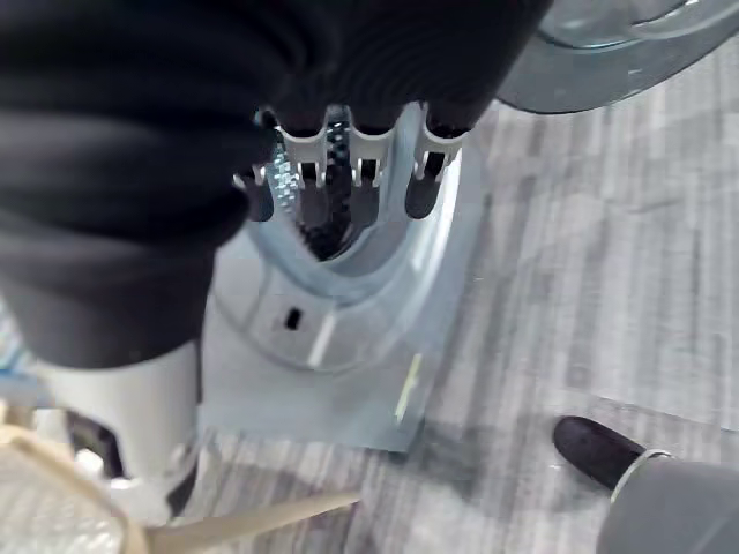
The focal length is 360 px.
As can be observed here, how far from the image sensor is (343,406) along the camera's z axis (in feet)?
1.383

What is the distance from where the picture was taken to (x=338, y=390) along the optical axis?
1.338ft

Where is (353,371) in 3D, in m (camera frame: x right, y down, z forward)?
(-0.009, 0.085, 0.419)

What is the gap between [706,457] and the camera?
18.00 inches

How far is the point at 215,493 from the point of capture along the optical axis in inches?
29.64

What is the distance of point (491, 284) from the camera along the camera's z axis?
2.093 ft

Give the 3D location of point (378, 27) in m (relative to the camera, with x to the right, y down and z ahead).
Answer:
(0.003, -0.045, 0.061)

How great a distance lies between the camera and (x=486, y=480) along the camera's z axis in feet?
1.811

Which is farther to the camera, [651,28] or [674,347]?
[674,347]

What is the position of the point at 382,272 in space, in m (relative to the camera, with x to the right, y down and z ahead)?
(0.025, -0.030, 0.429)

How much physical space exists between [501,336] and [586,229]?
228 mm

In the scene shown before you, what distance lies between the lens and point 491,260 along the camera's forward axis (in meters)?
0.651

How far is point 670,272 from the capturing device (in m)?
0.541

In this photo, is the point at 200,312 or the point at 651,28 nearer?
the point at 200,312

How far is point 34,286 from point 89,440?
34mm

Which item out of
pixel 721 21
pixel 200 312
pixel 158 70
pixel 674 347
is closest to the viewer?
pixel 158 70

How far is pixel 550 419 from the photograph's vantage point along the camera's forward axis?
1.778 ft

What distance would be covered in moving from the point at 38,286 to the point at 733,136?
2.799 ft

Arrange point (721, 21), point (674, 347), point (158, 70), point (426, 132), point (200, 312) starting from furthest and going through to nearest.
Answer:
point (674, 347)
point (721, 21)
point (426, 132)
point (200, 312)
point (158, 70)

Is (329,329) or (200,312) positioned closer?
(200,312)

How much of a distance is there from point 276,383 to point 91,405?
276 mm

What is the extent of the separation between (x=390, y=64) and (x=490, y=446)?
0.599m

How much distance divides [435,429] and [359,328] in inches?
11.73
